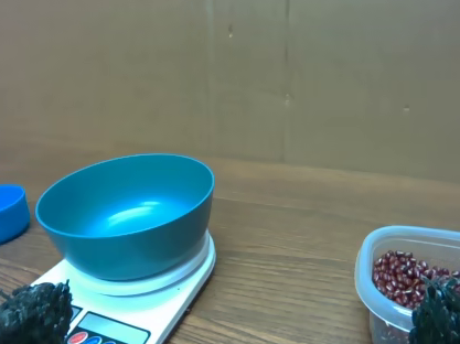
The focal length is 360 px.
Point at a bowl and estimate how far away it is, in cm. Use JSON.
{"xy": [121, 213], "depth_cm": 41.9}
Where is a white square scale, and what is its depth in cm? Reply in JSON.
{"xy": [126, 315], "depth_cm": 30.8}
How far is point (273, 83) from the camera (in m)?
0.614
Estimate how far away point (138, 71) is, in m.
0.698
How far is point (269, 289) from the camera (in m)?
0.362
